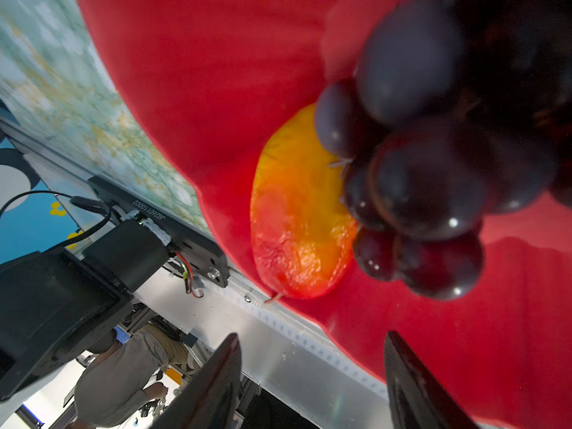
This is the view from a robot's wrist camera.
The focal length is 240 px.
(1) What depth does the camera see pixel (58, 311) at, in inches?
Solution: I'd say 8.3 in.
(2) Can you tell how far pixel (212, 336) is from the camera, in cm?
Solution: About 51.6 cm from the camera.
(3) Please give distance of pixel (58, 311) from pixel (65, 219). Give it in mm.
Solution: I'd say 368 mm.
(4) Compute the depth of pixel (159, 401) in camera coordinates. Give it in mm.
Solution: Pixel (159, 401) sits about 1914 mm away.
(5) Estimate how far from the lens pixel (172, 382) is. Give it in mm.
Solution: Depth: 2175 mm.
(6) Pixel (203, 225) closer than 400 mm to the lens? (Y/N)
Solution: Y.
